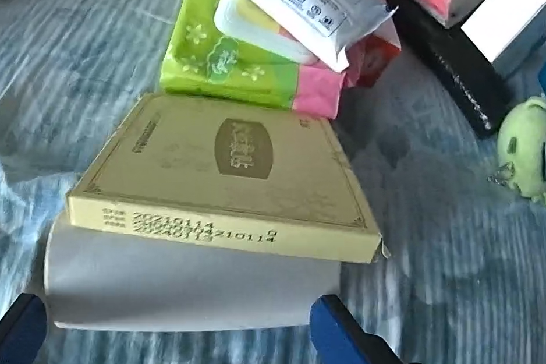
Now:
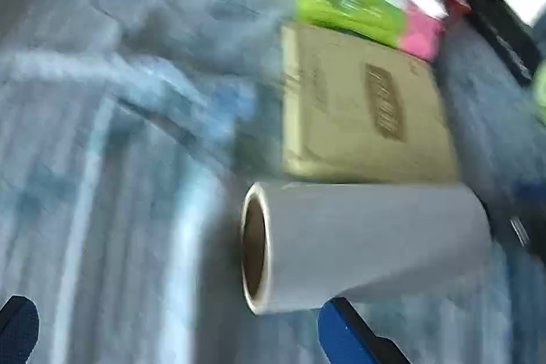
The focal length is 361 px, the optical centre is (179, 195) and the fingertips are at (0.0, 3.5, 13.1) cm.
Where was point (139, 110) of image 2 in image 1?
out of view
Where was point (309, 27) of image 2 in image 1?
[165, 104]
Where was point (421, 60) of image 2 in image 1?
[324, 124]
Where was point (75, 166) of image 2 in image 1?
out of view
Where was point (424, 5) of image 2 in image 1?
[325, 56]
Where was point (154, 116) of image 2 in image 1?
out of view
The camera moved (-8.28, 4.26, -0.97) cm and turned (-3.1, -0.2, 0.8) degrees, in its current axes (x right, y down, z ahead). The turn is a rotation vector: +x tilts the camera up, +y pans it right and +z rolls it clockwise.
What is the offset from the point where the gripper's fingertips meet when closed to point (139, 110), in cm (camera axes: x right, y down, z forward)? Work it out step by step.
Match in image 1: out of view, so can't triangulate
Estimated depth ≈ 17.0 cm
Right of the camera = (x - centre x) × depth / focal length = (139 - 179) × 17.0 / 361 = -1.9 cm
Down from the camera = (y - centre y) × depth / focal length = (110 - 195) × 17.0 / 361 = -4.0 cm
Offset = (right, down, depth) - fingertips = (-1.9, -4.0, 17.0) - (0.0, 3.5, 13.1) = (-1.9, -7.5, 3.9) cm
Is that point where the fingertips would close? no
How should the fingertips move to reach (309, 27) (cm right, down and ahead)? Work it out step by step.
Match in image 1: (165, 104)
Lens distortion: too large to triangulate
Estimated depth ≈ 18.4 cm
Right of the camera ≈ 7.6 cm
Down from the camera ≈ -9.8 cm
Offset = (right, down, depth) - fingertips = (7.6, -9.8, 18.4) - (0.0, 3.5, 13.1) = (7.6, -13.3, 5.3) cm
Is that point where the fingertips would close? no
